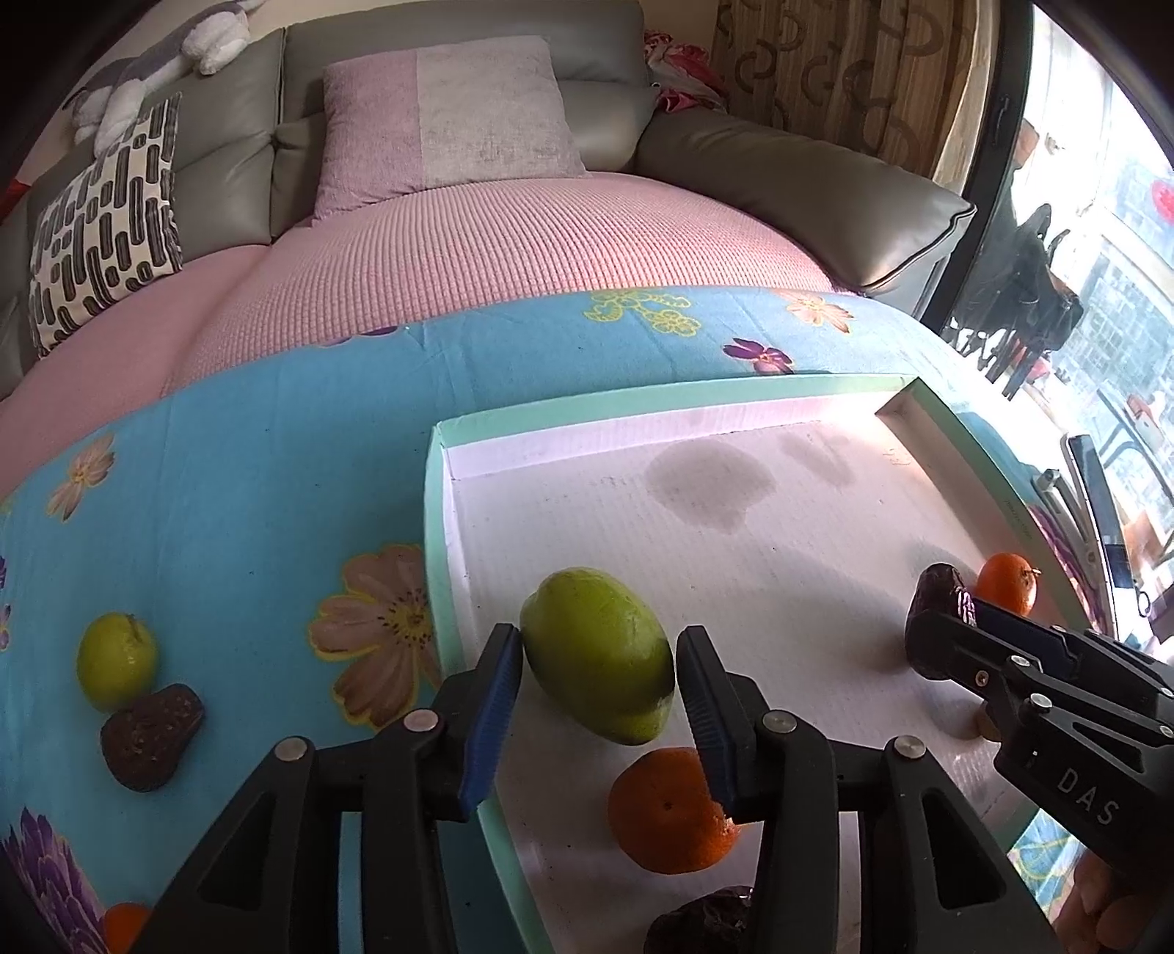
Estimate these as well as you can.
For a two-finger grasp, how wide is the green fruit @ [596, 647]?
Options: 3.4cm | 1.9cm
3.4cm
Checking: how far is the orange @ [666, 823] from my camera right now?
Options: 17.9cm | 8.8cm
8.8cm
